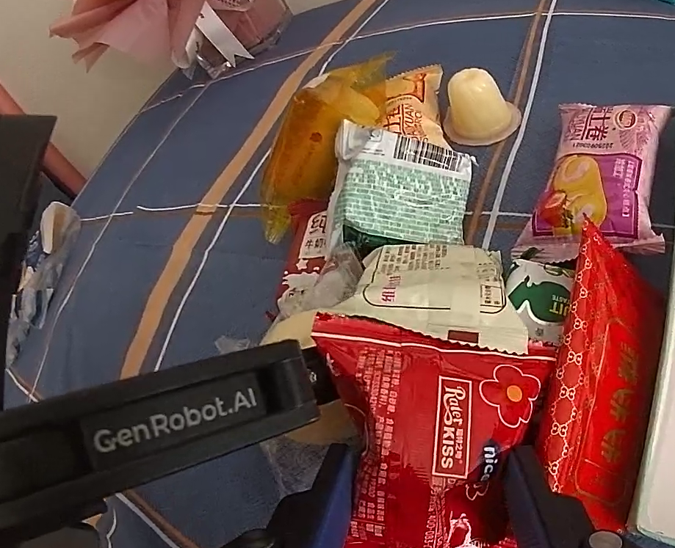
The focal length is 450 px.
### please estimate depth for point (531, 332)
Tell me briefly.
Depth: 0.141 m.

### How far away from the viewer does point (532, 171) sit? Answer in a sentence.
The depth is 0.224 m.

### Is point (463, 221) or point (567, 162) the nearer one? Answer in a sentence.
It's point (567, 162).

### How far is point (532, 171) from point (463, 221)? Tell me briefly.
roughly 0.048 m

